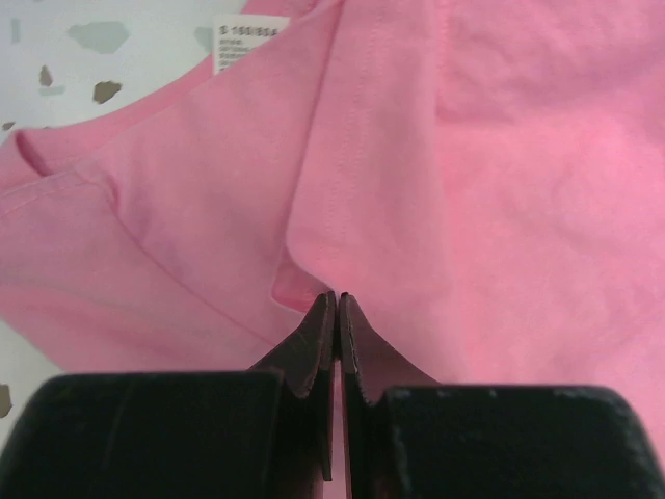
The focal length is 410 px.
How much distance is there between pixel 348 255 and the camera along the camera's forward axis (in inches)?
6.50

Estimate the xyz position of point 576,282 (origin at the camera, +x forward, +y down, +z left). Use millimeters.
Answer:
(178, 12, -103)

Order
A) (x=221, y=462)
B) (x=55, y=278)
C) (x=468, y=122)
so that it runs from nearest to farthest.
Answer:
(x=221, y=462)
(x=55, y=278)
(x=468, y=122)

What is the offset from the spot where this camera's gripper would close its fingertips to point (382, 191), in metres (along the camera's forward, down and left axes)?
(0.015, -0.044, -0.018)

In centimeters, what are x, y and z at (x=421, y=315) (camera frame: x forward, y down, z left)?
(16.8, 2.4, -3.3)

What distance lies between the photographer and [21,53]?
17.0 centimetres

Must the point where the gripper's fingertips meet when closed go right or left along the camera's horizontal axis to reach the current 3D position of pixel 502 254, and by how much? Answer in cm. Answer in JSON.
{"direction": "right", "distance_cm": 7.1}

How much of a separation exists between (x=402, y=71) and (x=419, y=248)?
7.0 centimetres

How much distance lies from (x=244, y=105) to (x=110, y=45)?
2.51 inches

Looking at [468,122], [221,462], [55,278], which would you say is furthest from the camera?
[468,122]

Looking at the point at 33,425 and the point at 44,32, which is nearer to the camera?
the point at 33,425

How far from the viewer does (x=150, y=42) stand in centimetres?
17.2

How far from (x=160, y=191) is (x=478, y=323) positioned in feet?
0.476

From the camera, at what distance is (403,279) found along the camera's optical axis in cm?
16.6

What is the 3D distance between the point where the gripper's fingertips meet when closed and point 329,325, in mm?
37

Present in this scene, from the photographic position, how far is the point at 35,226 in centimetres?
14.9

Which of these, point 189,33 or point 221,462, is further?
point 189,33

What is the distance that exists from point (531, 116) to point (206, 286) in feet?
0.515

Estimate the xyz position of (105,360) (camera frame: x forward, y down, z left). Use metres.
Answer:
(0.164, 0.042, 0.095)

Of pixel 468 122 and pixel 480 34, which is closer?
pixel 480 34

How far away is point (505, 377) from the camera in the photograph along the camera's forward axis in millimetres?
176

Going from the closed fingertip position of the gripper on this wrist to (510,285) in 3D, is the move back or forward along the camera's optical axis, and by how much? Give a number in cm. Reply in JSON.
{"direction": "forward", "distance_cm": 2.7}

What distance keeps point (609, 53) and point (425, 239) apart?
0.325ft

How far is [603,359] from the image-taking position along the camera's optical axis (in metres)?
0.178

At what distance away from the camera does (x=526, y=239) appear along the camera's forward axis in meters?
0.177

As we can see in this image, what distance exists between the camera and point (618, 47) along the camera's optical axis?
0.497 feet

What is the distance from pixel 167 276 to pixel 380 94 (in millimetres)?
111
